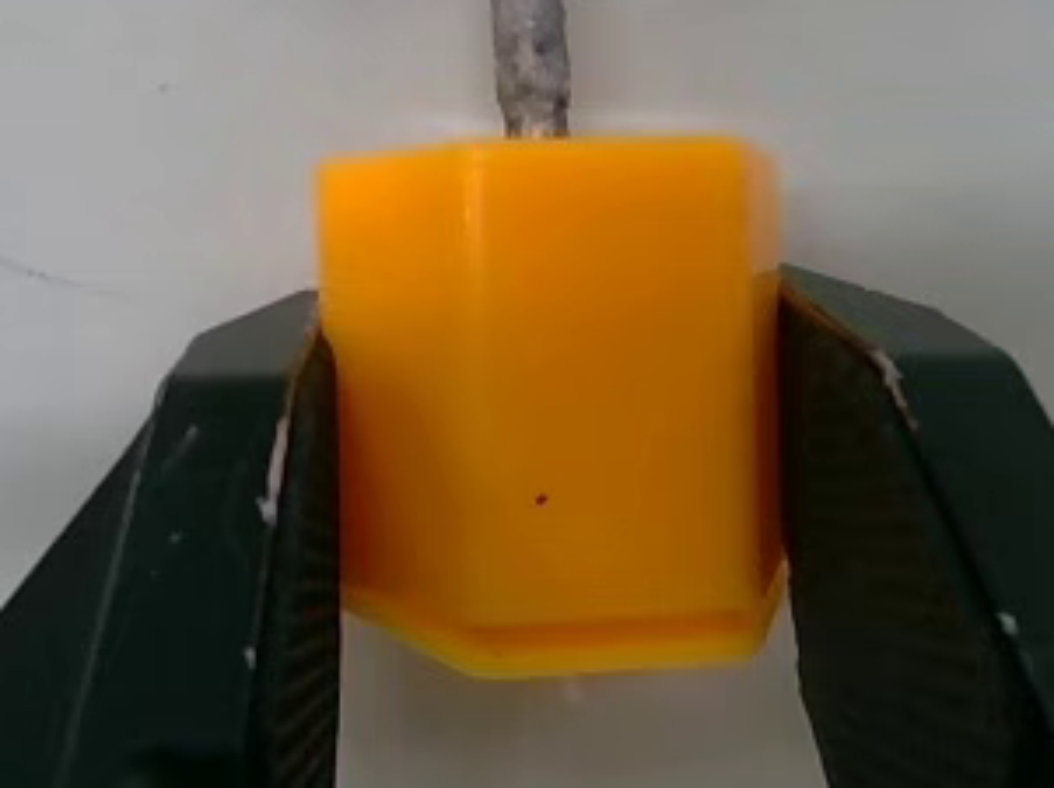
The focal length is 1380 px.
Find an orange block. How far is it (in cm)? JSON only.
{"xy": [544, 394], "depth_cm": 8.2}
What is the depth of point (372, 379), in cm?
8.8
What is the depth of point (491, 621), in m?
0.08
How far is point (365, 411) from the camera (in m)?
0.09
